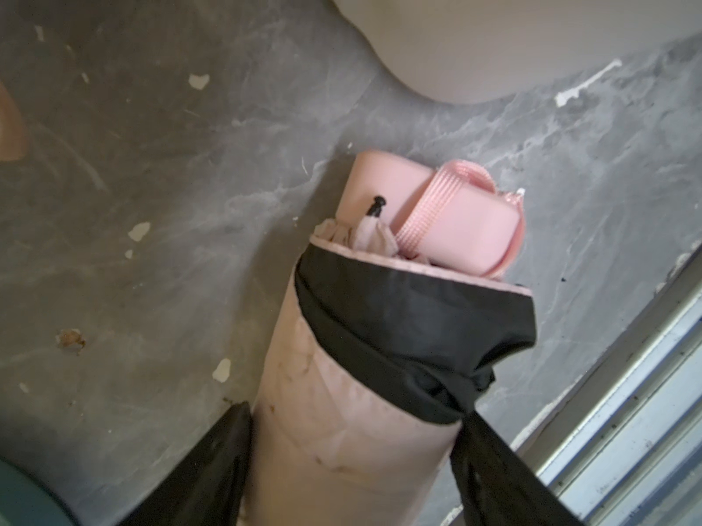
<question>what depth is point (118, 376) at
Tell me briefly.</question>
<answer>Roughly 0.118 metres.</answer>
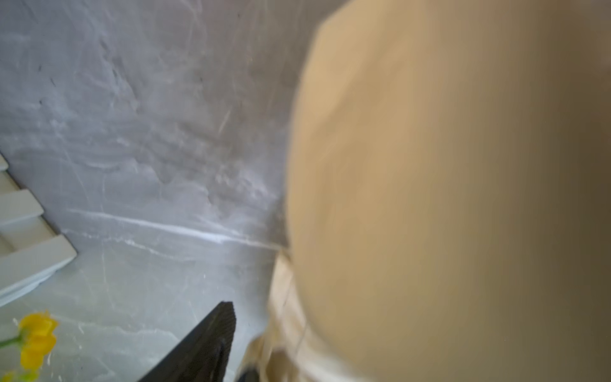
<question>what depth is point (291, 231) at
Tell me briefly.</question>
<answer>Roughly 0.121 metres.</answer>
